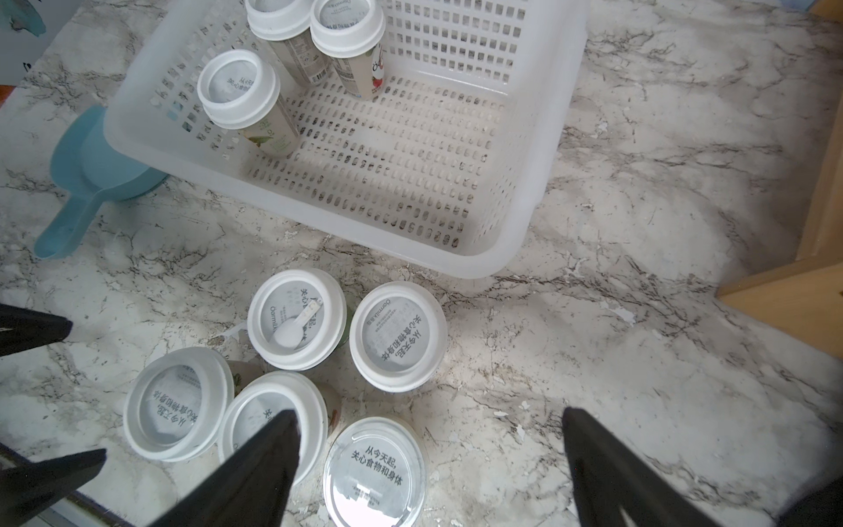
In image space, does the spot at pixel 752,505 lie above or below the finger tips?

below

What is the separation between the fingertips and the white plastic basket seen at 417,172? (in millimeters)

264

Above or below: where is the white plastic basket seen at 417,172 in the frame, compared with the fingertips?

above

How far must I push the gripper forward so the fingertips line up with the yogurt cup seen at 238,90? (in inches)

9.4

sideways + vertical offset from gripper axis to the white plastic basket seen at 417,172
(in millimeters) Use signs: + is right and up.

[-10, 25]

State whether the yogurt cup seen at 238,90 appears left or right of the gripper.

left

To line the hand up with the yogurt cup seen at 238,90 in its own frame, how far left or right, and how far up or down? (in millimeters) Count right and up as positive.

[-170, 98]

